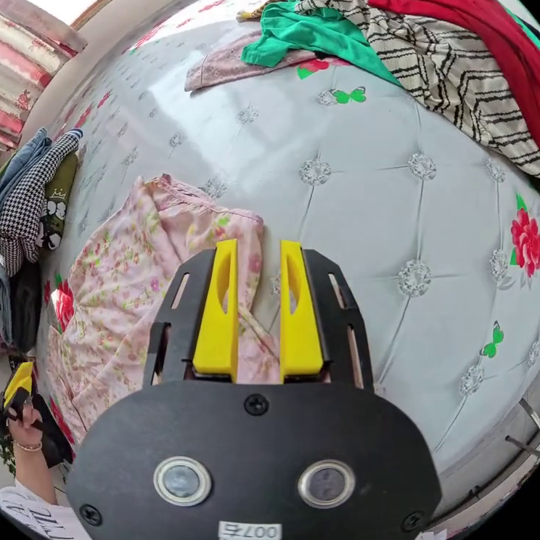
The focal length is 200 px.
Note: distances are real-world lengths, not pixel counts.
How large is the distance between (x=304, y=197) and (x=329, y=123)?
0.107 metres

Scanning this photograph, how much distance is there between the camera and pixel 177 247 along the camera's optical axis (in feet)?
0.781

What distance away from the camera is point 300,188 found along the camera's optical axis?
0.665ft

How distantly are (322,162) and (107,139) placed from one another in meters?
0.544

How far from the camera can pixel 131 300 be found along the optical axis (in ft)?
0.816

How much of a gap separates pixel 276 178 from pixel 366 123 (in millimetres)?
133

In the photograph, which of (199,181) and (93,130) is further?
(93,130)

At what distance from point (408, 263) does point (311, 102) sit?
0.226 metres

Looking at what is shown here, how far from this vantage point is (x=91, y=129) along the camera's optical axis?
40.2 cm

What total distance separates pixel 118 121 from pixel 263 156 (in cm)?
47.2

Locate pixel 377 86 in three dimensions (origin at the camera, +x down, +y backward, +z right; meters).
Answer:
(-0.241, -0.185, 0.156)

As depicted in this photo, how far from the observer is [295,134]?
0.210 meters

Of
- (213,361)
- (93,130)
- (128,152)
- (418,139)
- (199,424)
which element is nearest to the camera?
(199,424)

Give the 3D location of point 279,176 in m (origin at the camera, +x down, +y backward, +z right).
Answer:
(-0.103, -0.210, 0.012)

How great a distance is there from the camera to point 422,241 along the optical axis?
166 millimetres

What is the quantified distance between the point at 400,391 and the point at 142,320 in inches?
11.80

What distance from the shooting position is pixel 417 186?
169 millimetres

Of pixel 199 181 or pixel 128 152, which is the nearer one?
pixel 199 181

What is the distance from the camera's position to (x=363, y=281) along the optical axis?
179 mm

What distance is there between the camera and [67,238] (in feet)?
1.170

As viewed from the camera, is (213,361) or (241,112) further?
(241,112)

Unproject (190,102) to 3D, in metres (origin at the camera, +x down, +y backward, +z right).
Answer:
(-0.298, -0.268, -0.137)

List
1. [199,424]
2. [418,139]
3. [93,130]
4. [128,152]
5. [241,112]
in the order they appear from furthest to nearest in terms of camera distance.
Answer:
[93,130], [128,152], [241,112], [418,139], [199,424]
